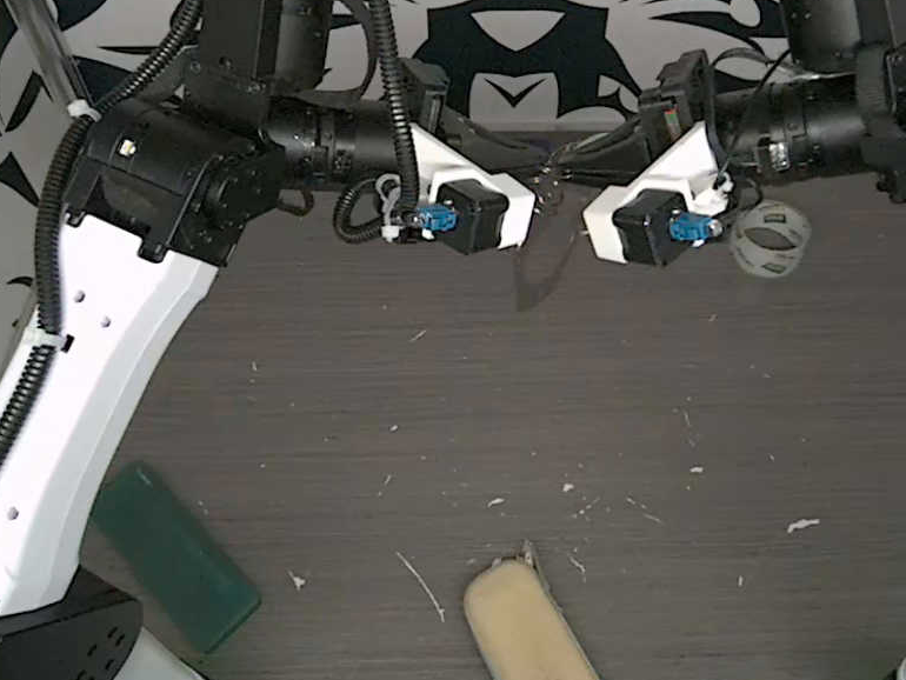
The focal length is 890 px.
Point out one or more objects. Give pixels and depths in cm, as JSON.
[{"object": "green translucent plastic case", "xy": [178, 555], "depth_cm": 85.3}, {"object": "beige glasses case", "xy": [540, 666], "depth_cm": 76.6}]
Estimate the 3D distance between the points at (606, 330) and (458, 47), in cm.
41.6
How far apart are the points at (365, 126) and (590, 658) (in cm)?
54.4
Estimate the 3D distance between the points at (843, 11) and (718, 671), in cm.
63.0
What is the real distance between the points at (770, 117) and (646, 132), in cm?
6.6
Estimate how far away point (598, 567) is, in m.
0.862
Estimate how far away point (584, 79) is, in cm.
121.5
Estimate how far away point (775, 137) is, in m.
0.479
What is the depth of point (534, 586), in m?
0.815
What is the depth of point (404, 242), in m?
0.544
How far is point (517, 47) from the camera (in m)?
1.181
